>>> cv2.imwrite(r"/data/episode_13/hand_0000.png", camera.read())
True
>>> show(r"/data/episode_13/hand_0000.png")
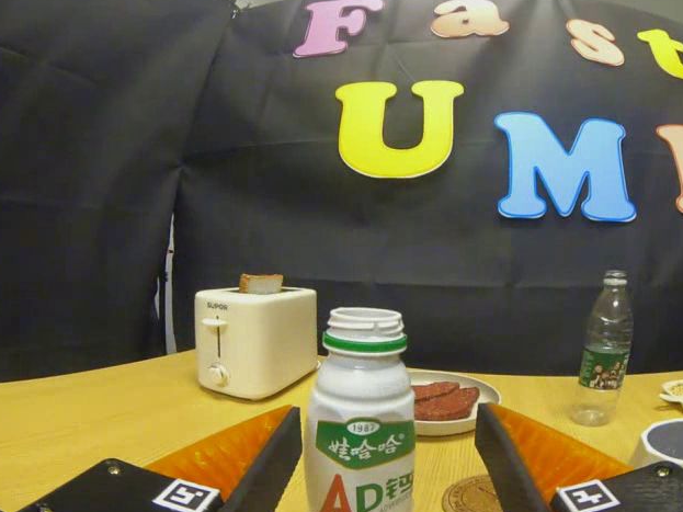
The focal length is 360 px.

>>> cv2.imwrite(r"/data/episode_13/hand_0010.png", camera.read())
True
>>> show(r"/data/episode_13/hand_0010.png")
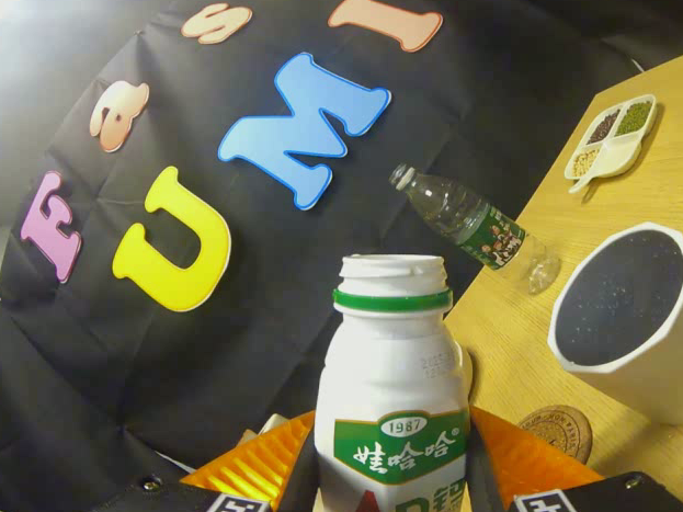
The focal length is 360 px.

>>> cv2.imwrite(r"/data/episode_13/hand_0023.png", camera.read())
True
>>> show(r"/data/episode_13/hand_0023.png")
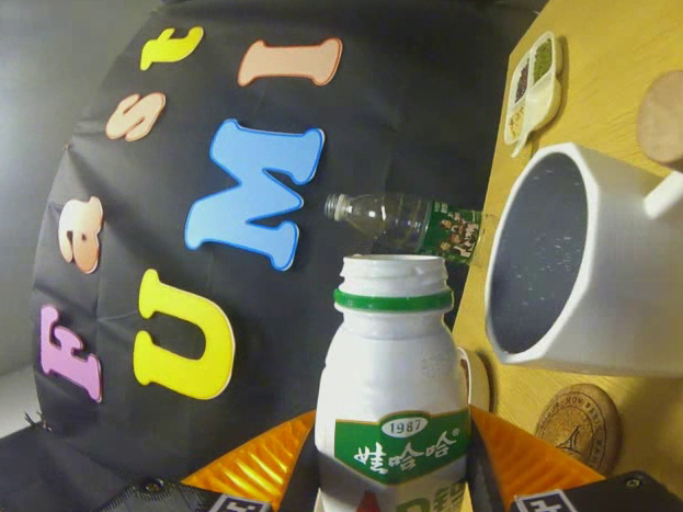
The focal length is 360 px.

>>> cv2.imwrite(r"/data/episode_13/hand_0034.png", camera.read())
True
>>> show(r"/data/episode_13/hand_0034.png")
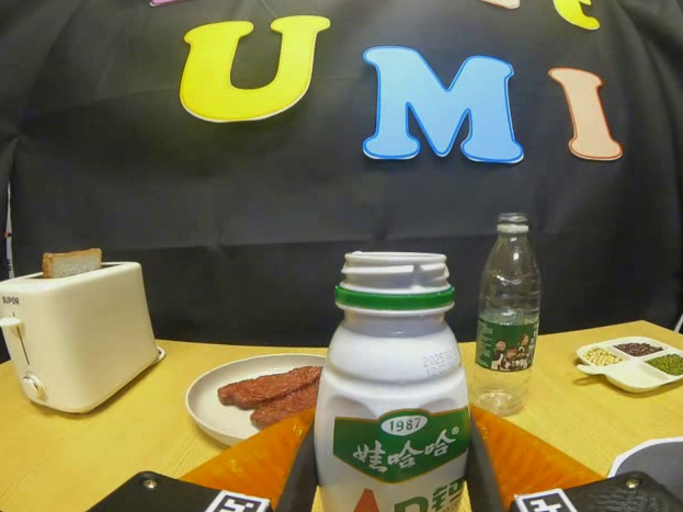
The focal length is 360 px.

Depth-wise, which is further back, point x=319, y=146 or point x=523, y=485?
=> point x=319, y=146
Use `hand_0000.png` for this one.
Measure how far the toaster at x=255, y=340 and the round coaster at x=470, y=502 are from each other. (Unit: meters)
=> 0.321 m
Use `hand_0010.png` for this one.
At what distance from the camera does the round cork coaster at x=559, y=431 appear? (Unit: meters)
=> 0.166 m
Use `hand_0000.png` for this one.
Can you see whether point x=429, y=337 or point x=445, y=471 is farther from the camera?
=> point x=429, y=337
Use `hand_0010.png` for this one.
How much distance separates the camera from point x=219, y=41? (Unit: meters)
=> 0.814 m
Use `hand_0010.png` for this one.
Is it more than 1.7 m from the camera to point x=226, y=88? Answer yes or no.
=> no
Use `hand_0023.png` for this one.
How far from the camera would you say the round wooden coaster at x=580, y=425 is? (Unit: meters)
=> 0.128 m
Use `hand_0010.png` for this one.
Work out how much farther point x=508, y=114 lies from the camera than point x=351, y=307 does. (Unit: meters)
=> 0.620 m
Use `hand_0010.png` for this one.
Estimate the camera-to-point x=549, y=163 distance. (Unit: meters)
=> 0.710 m
